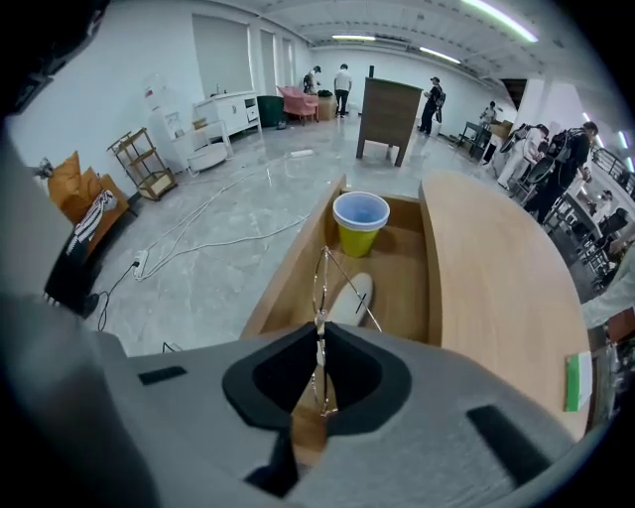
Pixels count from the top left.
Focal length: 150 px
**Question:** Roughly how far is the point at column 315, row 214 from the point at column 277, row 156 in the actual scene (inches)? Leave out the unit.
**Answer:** 62.1

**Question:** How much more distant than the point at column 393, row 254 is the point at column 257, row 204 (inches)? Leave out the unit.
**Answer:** 24.9

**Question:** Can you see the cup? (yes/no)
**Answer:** yes

